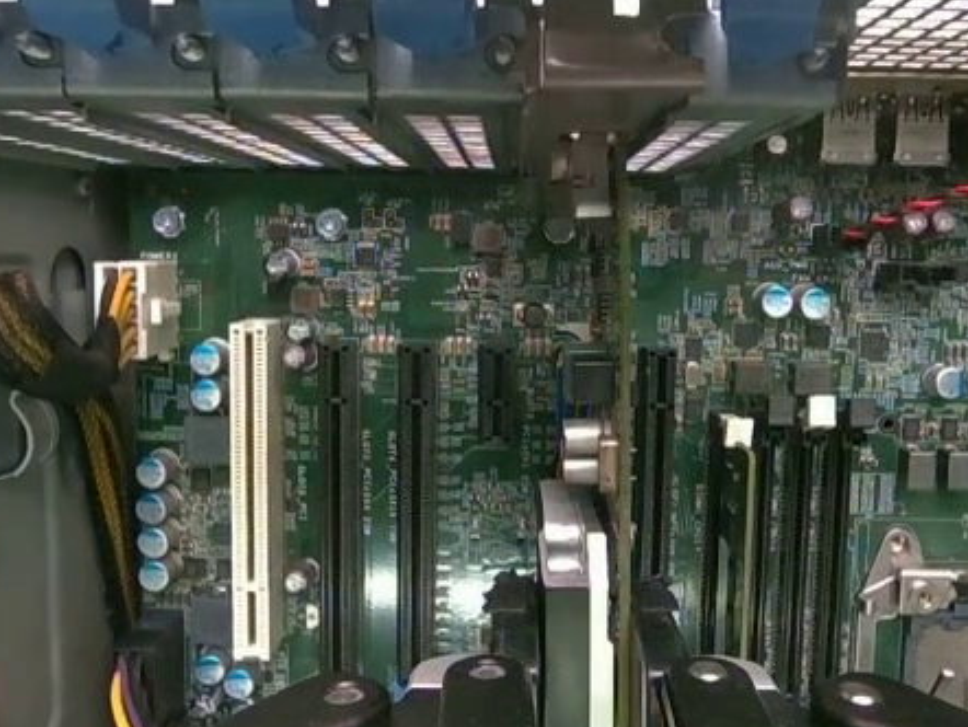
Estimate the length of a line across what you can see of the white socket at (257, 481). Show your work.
True size: about 8.7 cm
Edges: (257, 318), (257, 660)
Size in the image = 660 - 318 = 342 px
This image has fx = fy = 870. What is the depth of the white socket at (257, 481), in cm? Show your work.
Depth = focal length * true size / size in the image = 870 * 8.7 / 342 = 22.1 cm
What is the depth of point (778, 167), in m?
0.222
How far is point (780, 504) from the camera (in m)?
0.228
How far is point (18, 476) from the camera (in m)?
0.186
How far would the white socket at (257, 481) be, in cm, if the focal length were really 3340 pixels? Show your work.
Depth = focal length * true size / size in the image = 3340 * 8.7 / 342 = 85.0 cm
